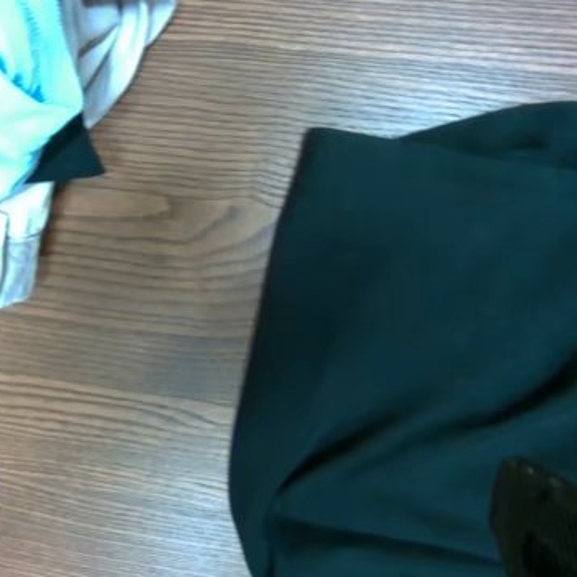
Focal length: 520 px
The move that takes the tool tip to the black fabric located at (69, 161), in its own frame, is 0.082 m to the left, 0.019 m up and 0.173 m forward.
The remaining forward travel before the fingers are even with the garment located at (464, 226) is 0.211 m.
Relative to the end effector, the garment located at (464, 226) falls on the right.
